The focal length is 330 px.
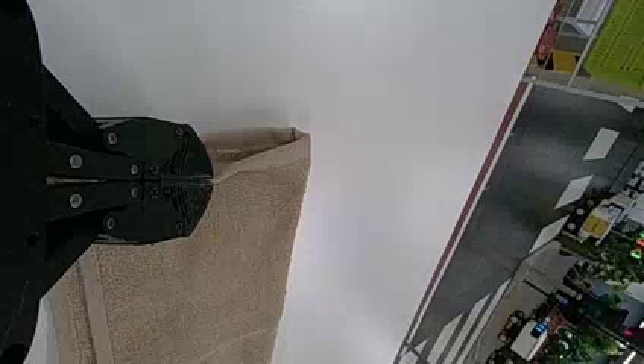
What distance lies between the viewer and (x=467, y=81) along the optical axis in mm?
418

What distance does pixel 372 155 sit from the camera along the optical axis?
0.369m

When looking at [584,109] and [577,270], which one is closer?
[584,109]

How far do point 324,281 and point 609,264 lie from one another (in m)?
9.139

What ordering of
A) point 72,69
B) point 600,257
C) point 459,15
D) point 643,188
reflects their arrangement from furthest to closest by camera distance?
point 643,188, point 600,257, point 459,15, point 72,69

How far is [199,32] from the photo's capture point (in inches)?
8.47

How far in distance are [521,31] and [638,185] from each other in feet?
47.285

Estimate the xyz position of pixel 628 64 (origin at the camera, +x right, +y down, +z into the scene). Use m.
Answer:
(0.947, -0.360, 1.010)

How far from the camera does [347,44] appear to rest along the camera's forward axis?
286 mm

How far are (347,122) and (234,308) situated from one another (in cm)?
21.5

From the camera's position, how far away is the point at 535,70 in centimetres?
219.6

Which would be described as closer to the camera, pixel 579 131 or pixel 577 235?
pixel 579 131

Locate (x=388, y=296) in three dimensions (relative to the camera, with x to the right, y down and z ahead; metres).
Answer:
(0.110, 0.193, 0.546)

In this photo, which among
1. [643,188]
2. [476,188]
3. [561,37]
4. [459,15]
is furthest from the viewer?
[643,188]

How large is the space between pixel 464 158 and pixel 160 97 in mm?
427

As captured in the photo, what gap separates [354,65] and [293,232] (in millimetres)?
168

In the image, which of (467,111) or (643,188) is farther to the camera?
(643,188)

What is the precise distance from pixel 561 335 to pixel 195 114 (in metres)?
13.066

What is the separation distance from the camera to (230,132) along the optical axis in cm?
25.8

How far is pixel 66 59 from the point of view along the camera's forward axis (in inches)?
7.14

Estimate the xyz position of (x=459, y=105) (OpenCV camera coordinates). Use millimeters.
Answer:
(181, -99, 432)

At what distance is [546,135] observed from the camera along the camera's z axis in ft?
11.503

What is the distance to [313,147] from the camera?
314mm
